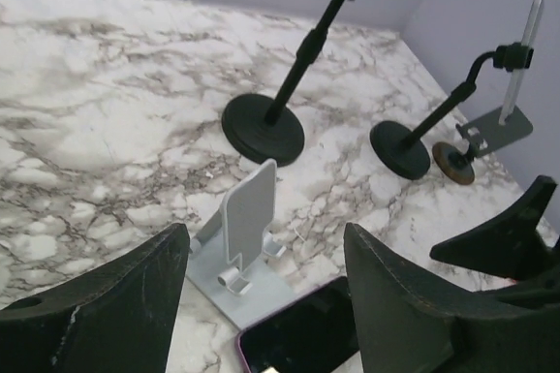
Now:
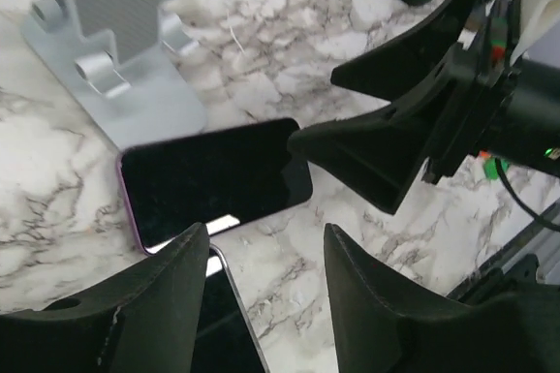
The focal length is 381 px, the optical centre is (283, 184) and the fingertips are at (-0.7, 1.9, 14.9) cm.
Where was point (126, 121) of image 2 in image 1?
[244, 308]
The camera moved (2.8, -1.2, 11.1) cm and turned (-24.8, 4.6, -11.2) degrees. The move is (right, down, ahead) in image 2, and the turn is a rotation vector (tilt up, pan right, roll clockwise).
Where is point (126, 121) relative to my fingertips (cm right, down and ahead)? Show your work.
Same point in image 1: (244, 308)
Lens distortion: small
With the camera's turn undone = (244, 308) rotated by (24.8, -4.6, 11.2) degrees = (208, 128)
Disparity in x = 208 - 126 = 82 px
Pixels from centre = 208 - 283 = -75 px
Depth = (focal length * move right - pixels from centre * move ahead) / disparity = (381 * 2.8 - (-75) * 11.1) / 82 = (1066.8 - (-832.5)) / 82 = 1899.3 / 82 = 23.2 cm
Right of the camera = (x - centre x) * depth / focal length = (126 - 283) * 23.2 / 381 = -9.6 cm
Down from the camera = (y - centre y) * depth / focal length = (121 - 184) * 23.2 / 381 = -3.8 cm
From the fingertips = (right, down, depth) - fingertips = (-9.6, -3.8, 23.2) - (-0.7, 1.9, 14.9) = (-8.9, -5.7, 8.3) cm
Between the fingers? no
